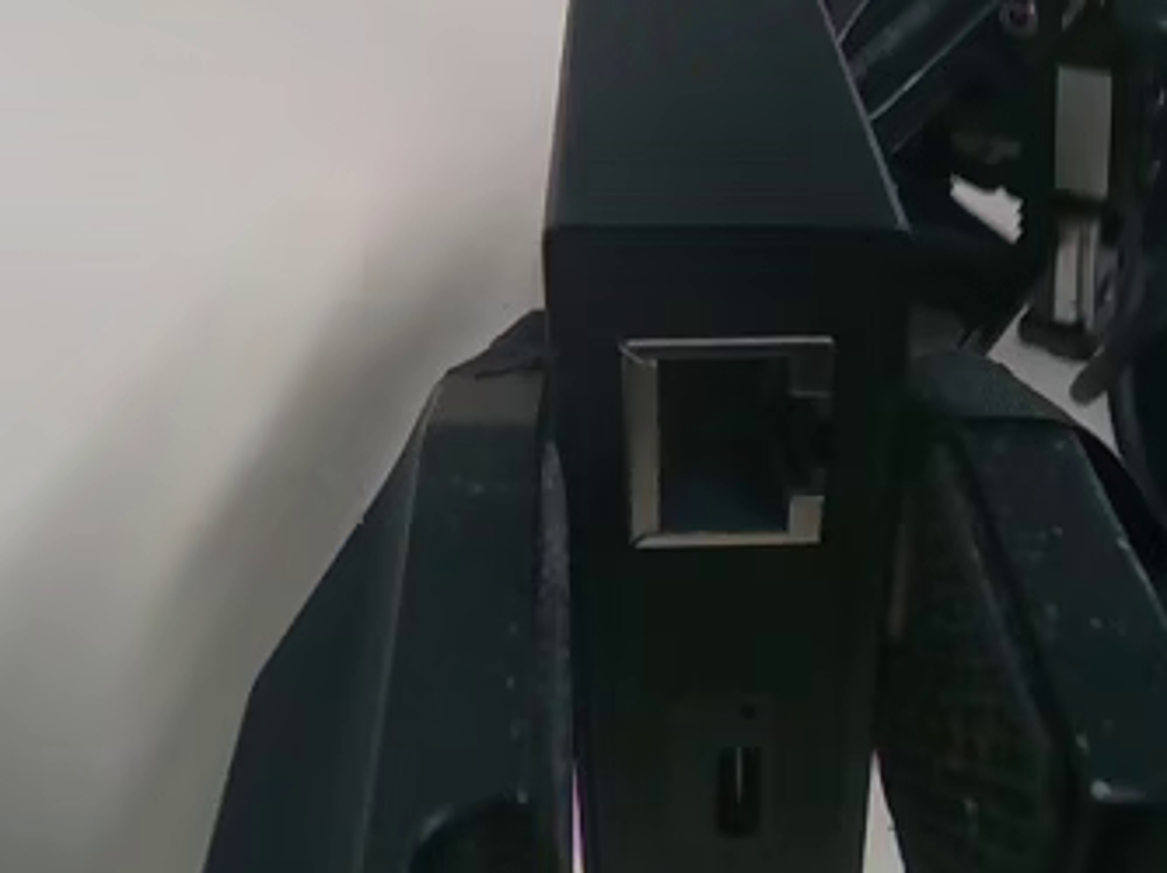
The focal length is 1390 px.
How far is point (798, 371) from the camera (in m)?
0.08
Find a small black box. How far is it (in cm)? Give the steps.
Pixel: (721, 253)
Endpoints: (560, 446), (882, 446)
Apparent size = 882 - 560 = 322 px
Actual size: about 1.8 cm
Distance = focal length * actual size / apparent size = 1390 * 1.8 / 322 = 7.8 cm
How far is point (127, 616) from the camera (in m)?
0.18
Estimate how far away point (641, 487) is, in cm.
7.9
